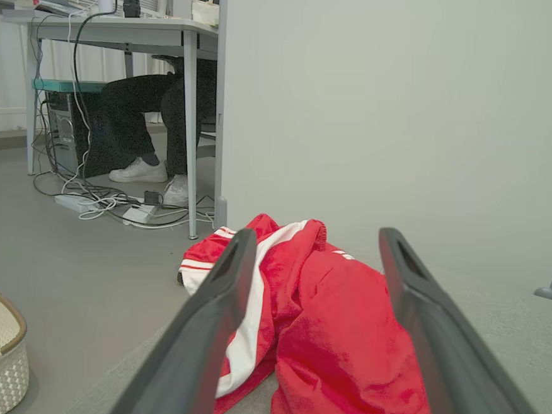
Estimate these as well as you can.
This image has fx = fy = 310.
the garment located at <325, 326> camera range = 23 centimetres
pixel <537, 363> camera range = 26 centimetres
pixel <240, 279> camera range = 9 centimetres
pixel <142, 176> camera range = 195 centimetres
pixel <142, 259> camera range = 114 centimetres
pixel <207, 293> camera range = 8 centimetres
